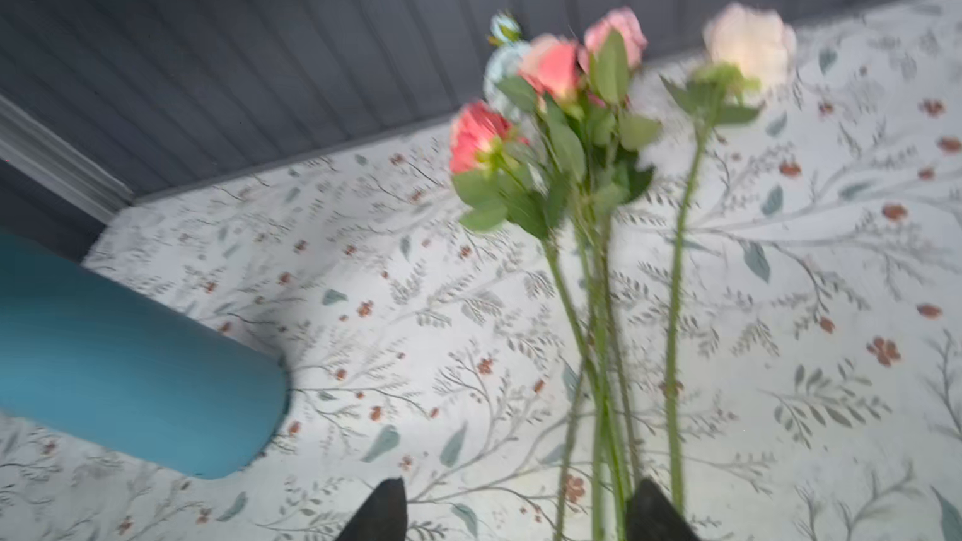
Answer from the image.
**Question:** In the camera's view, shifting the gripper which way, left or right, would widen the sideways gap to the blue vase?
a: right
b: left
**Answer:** a: right

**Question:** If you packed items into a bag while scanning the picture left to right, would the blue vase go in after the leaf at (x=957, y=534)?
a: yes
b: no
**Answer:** b: no

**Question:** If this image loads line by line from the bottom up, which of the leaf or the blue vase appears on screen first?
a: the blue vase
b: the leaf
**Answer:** b: the leaf

